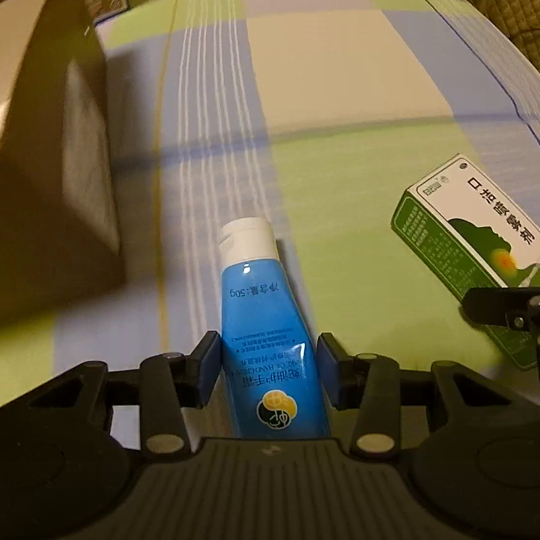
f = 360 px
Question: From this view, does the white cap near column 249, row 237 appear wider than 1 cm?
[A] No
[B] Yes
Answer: [B] Yes

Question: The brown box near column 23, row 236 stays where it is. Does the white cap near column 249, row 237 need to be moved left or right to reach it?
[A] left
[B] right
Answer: [A] left

